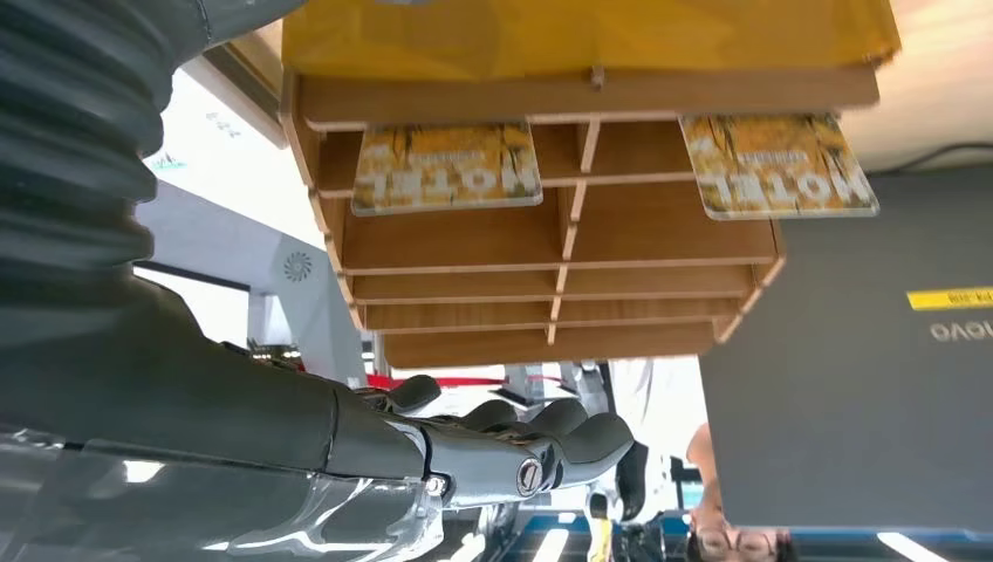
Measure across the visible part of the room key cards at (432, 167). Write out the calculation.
Real size ≈ 5.4 cm
Endpoints: (356, 172), (536, 161)
Size in pixels = sqrt((536 - 356)^2 + (172 - 161)^2) = 180 px
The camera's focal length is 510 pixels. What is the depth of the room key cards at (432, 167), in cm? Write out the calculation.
Depth = focal length * real size / size in pixels = 510 * 5.4 / 180 = 15.3 cm
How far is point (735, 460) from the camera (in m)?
0.328
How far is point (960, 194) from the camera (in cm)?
36.2
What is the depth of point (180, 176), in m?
0.282
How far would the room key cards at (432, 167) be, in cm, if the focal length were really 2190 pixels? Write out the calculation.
Depth = focal length * real size / size in pixels = 2190 * 5.4 / 180 = 65.7 cm
